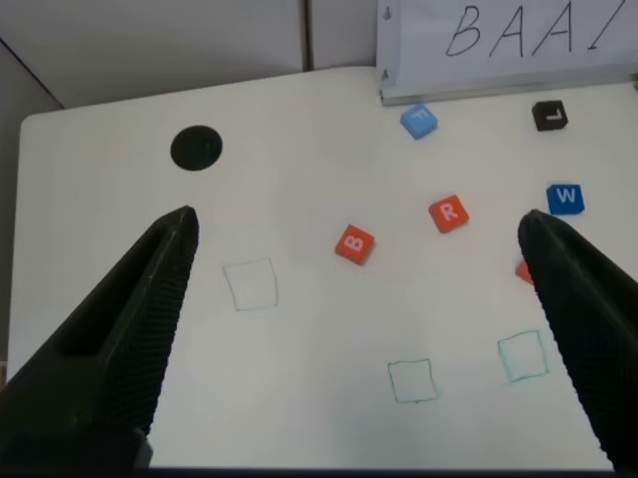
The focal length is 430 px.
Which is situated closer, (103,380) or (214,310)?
(103,380)

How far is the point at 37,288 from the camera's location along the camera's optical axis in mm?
435

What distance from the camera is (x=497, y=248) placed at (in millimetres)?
442

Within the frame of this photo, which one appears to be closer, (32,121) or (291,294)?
(291,294)

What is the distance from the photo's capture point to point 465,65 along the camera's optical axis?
47.7 centimetres

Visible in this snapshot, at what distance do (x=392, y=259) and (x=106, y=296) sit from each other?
0.371 meters

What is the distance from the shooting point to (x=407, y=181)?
0.467m

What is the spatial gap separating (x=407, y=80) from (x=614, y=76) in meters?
0.249

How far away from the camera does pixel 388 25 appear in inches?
17.34

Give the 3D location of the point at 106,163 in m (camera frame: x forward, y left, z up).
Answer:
(0.481, 0.238, 0.084)

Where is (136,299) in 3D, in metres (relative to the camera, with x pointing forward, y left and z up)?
(0.088, 0.037, -0.012)

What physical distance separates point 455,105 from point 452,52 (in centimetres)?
5.9

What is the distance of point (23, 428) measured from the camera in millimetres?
63

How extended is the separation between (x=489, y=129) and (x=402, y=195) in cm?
13.4

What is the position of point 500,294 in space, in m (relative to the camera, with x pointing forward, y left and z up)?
(0.428, -0.182, -0.055)

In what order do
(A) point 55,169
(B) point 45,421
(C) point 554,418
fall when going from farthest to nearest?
(A) point 55,169, (C) point 554,418, (B) point 45,421

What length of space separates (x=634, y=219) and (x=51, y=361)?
0.540 m

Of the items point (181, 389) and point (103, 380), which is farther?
point (181, 389)

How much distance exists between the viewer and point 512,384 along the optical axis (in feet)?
1.315

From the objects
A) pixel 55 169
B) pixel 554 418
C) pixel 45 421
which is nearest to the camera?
pixel 45 421

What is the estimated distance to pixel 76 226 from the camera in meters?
0.457

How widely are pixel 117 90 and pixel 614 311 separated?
0.572m

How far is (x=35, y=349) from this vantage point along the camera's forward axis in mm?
416
